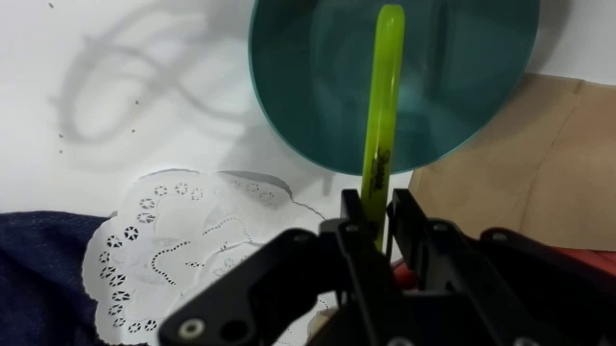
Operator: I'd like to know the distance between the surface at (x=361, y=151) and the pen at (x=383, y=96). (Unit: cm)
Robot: roughly 11.7 cm
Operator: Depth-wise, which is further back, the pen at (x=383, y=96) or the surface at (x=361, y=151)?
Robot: the surface at (x=361, y=151)
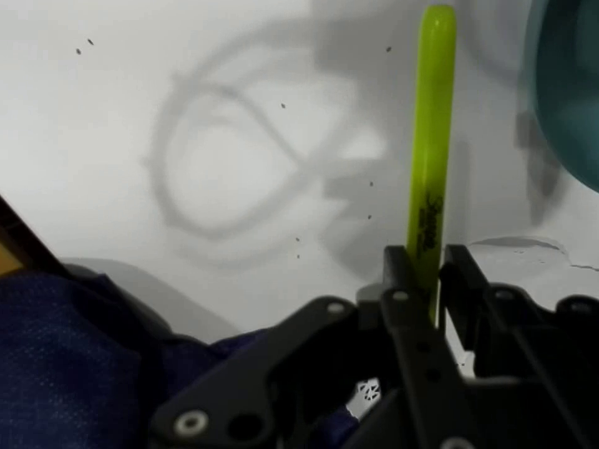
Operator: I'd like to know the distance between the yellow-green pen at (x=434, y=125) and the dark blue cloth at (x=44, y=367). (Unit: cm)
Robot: roughly 27.4 cm
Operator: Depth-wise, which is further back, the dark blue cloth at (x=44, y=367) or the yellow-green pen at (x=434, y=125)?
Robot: the dark blue cloth
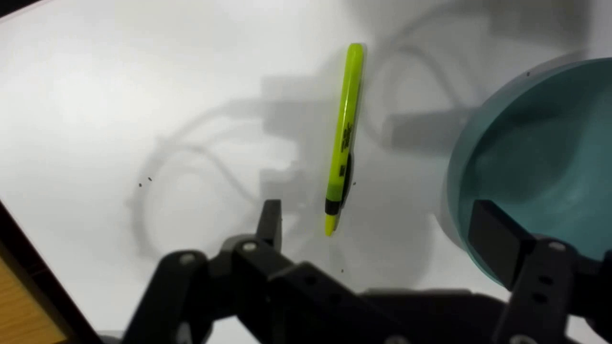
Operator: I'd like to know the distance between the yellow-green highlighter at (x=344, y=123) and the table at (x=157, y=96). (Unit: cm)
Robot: roughly 14.4 cm
